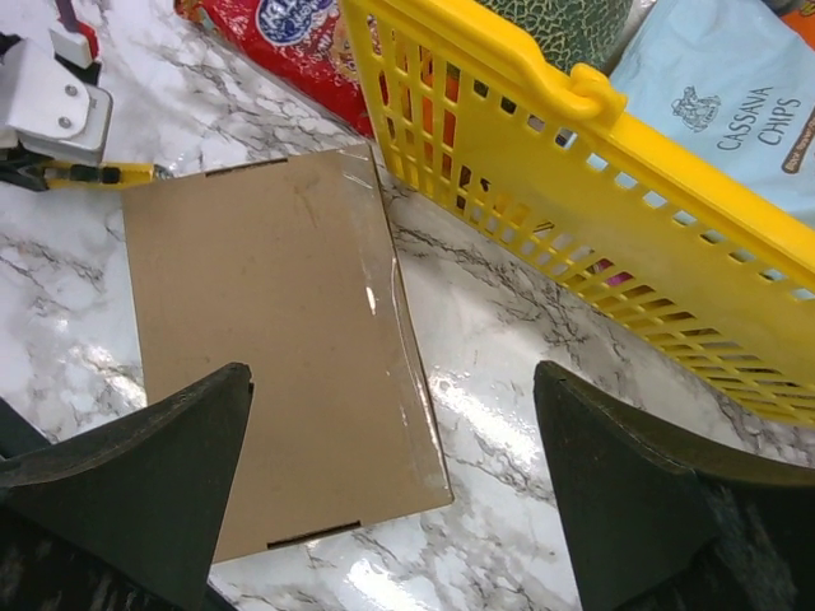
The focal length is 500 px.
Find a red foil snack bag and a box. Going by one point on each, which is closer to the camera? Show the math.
Red foil snack bag: pixel (296, 38), depth ≈ 41.3 cm
Box: pixel (264, 266), depth ≈ 34.6 cm
Compare the depths: 34.6 < 41.3
Closer to the camera: box
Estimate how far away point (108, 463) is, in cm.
8.0
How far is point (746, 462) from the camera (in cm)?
7.5
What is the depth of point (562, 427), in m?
0.122
